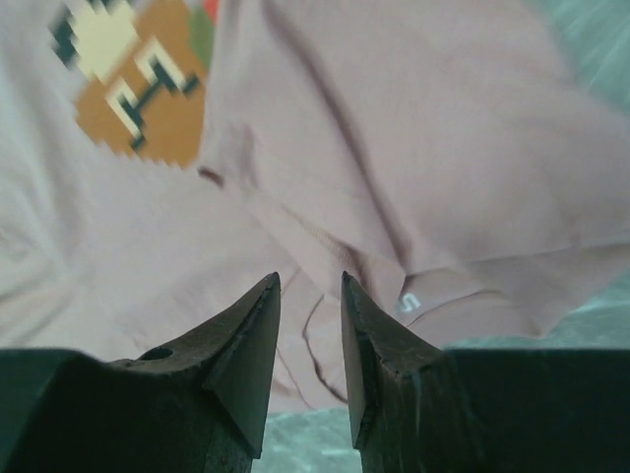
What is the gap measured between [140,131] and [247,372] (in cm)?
20.3

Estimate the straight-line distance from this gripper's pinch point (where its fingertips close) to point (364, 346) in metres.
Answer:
0.070

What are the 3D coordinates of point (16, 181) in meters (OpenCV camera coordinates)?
(-0.225, -0.039, 0.281)

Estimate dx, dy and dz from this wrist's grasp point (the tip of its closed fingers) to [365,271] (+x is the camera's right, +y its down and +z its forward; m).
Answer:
(0.032, 0.004, 0.087)

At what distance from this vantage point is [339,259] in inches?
9.33

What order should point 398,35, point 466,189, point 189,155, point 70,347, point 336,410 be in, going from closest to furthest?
point 398,35
point 466,189
point 189,155
point 336,410
point 70,347

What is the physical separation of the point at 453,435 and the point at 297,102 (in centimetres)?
19.6

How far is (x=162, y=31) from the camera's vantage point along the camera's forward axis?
21.3 cm

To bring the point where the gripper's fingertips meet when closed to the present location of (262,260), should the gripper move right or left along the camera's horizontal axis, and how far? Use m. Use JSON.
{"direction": "left", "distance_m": 0.034}

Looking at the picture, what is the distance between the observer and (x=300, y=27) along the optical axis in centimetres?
18.8

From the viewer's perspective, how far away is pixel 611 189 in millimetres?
189

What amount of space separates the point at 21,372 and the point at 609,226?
0.777ft

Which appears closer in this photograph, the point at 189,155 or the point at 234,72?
the point at 234,72

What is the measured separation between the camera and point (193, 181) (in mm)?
245

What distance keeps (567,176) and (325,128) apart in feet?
0.410

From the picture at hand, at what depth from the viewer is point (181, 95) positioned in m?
0.224

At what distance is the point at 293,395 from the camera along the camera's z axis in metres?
0.297

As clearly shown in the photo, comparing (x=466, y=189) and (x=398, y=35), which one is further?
(x=466, y=189)

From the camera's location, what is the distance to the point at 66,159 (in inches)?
10.33

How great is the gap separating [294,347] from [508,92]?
20.7 cm

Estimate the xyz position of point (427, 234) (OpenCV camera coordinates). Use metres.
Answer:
(0.059, 0.000, 0.216)

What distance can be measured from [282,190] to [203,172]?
0.052 m

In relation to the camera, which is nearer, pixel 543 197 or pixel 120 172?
pixel 543 197

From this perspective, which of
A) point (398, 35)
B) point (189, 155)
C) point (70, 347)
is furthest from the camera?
point (70, 347)

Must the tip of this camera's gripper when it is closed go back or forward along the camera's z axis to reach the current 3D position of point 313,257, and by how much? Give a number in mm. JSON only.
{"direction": "forward", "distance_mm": 93}

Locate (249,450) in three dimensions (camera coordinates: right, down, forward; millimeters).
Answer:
(-18, 53, 94)

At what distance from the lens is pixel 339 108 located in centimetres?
20.2
